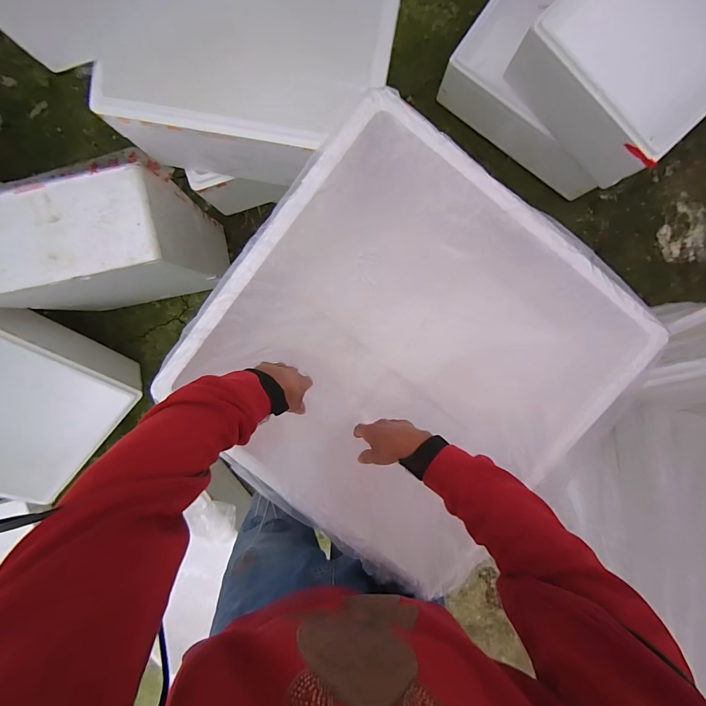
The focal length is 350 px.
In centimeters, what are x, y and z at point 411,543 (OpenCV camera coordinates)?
(8.0, 26.2, 48.3)

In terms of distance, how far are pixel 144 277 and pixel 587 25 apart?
4.550 ft

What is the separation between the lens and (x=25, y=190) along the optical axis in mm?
712

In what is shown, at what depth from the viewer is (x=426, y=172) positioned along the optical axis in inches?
16.69

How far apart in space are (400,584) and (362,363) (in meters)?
0.33

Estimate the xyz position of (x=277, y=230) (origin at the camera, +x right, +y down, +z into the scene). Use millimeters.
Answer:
(-91, -146, 422)

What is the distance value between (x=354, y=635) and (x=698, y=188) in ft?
5.57

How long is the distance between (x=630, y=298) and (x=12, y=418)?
1.75 meters

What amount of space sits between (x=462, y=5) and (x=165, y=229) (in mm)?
1198

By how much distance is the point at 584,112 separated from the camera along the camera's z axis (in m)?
0.88

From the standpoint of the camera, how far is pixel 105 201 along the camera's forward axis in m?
0.72

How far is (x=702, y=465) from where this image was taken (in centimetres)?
44.6

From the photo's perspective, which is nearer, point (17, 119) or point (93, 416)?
point (17, 119)

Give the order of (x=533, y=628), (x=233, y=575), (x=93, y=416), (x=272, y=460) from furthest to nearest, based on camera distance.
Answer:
(x=93, y=416) → (x=233, y=575) → (x=272, y=460) → (x=533, y=628)

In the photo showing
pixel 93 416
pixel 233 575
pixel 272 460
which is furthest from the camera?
pixel 93 416

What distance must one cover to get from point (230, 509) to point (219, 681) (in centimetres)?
93.1

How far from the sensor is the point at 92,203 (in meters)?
0.72

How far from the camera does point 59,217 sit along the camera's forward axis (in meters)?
0.71

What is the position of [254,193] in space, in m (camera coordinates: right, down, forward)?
(-0.235, -0.380, 0.845)

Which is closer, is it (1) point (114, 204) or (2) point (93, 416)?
(1) point (114, 204)

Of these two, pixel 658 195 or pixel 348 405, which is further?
pixel 658 195

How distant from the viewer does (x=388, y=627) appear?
0.26 meters

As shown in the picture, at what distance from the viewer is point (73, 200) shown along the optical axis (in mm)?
717
